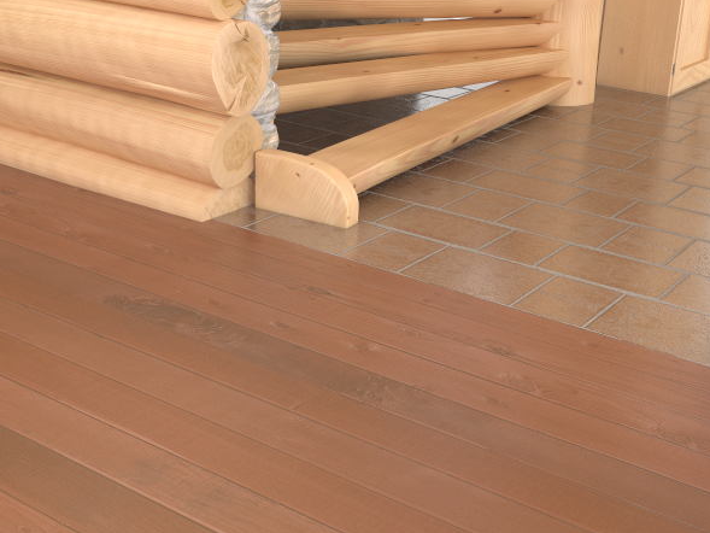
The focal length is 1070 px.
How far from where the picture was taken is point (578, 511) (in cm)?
281

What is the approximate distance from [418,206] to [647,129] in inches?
90.9

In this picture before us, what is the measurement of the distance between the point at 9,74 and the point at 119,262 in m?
1.75

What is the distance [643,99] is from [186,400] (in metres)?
5.23

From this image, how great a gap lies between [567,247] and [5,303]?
2334mm

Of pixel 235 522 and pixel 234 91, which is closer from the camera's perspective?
pixel 235 522

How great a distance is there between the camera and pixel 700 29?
26.2 ft

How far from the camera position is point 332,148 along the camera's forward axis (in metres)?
5.29

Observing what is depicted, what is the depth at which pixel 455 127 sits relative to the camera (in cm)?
580

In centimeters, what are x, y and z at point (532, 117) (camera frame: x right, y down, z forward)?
(115, -97, 691)

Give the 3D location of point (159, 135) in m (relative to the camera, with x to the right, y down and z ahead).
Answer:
(-0.89, -0.59, 4.88)

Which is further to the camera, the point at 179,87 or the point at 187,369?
the point at 179,87

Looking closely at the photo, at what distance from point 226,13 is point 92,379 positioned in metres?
1.85

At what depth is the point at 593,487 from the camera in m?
2.92

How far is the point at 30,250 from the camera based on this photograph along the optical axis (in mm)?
4421

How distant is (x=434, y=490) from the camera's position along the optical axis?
288 centimetres

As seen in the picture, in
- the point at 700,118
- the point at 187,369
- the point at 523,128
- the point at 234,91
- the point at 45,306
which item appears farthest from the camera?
the point at 700,118

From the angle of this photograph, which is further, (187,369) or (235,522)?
(187,369)

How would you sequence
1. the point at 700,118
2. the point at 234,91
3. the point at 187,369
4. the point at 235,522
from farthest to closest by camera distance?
the point at 700,118, the point at 234,91, the point at 187,369, the point at 235,522

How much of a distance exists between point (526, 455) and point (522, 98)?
12.6 feet

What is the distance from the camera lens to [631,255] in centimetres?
461

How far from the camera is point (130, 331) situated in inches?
147

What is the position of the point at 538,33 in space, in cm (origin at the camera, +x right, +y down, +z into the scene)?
(121, -154, 699)
